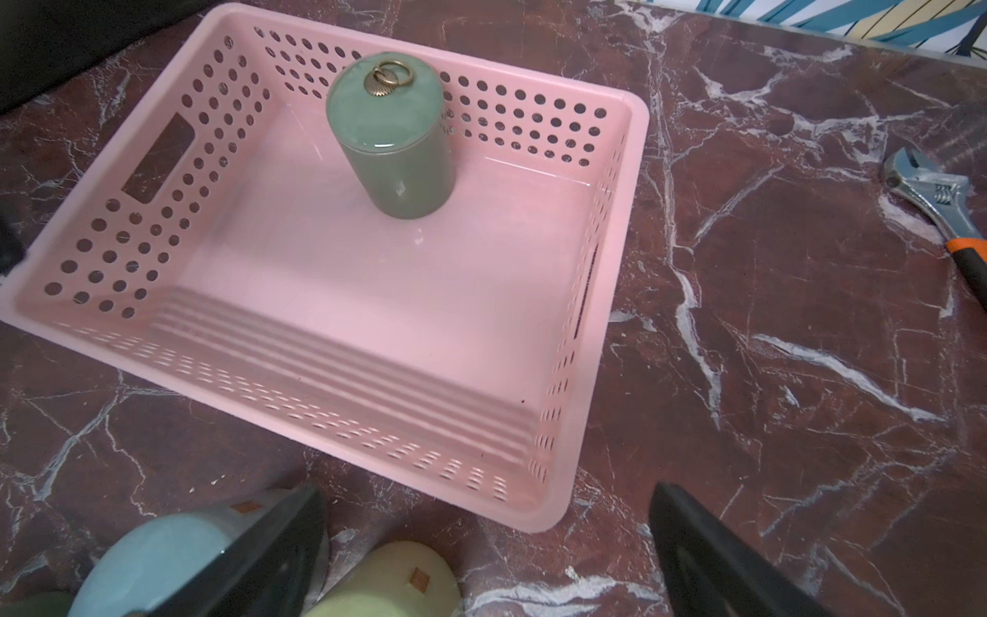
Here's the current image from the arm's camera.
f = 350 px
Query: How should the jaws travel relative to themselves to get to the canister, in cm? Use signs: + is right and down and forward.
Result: -6.1, -7.3, +18.1
